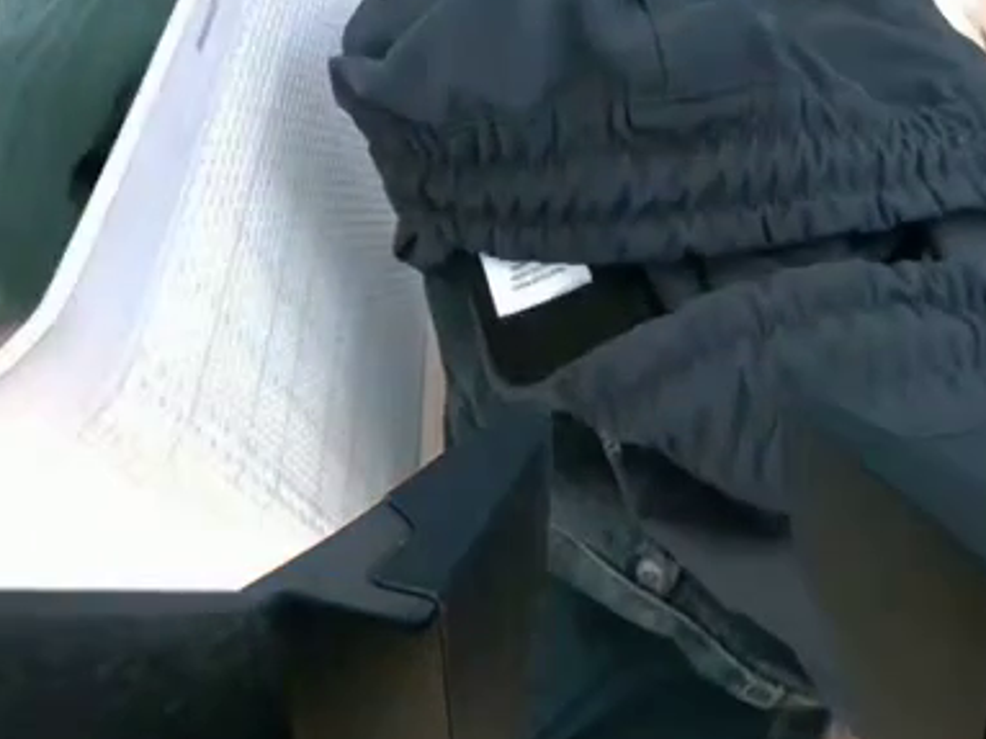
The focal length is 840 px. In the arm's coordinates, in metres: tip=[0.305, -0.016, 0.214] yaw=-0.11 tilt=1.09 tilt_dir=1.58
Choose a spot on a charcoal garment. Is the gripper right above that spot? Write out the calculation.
Charcoal garment: pixel (778, 217)
Where the gripper would land: below the image
Gap right in the image ≈ 0.029 m
Gap up in the image ≈ 0.107 m
Image right, in the arm's axes = (cos(yaw), sin(yaw)) = (cos(-0.11), sin(-0.11)) = (0.994, -0.110)
Image up, in the arm's axes = (-sin(yaw), cos(yaw)) = (0.110, 0.994)
Move = gap right · image right + gap up · image up = 0.029 · (0.994, -0.110) + 0.107 · (0.110, 0.994) = (0.041, 0.103) m
New position = tip + move = (0.305, -0.016) + (0.041, 0.103) = (0.346, 0.087) m
Length of the move = √(0.041² + 0.103²) = 0.111 m
Lined up (within 0.02 m)? 0.111 ≥ 0.02, so no
